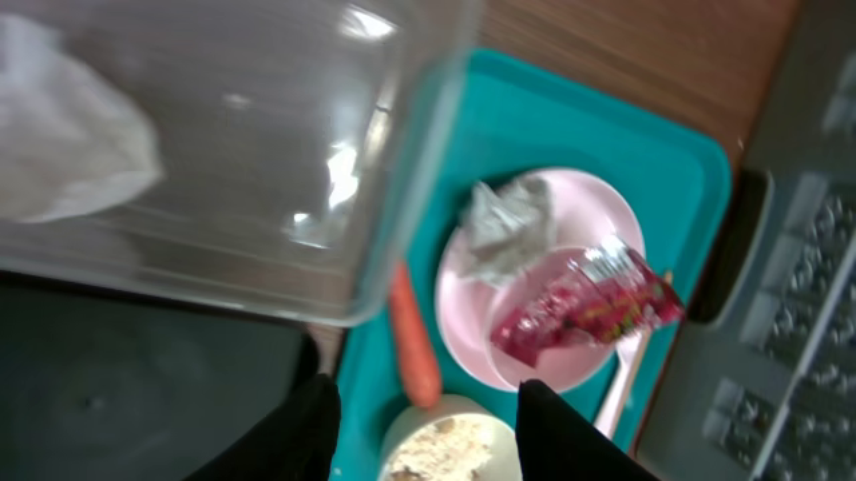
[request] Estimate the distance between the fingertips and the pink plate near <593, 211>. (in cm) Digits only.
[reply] 29.5
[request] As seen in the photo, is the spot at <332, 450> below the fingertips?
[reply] yes
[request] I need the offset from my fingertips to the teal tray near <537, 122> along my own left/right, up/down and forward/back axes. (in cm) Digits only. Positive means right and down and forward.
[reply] [8.3, -0.8, 26.8]
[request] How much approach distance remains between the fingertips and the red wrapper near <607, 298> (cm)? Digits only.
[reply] 20.2
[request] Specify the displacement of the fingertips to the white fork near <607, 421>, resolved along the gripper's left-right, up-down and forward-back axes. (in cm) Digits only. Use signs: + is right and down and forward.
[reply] [17.7, 27.6, 23.6]
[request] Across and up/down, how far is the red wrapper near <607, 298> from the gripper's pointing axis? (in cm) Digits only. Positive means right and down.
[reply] [13.4, 10.8]
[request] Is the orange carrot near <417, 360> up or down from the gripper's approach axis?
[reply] down
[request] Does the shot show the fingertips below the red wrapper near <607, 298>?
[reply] yes
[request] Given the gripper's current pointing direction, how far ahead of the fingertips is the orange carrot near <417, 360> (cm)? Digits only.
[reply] 18.0
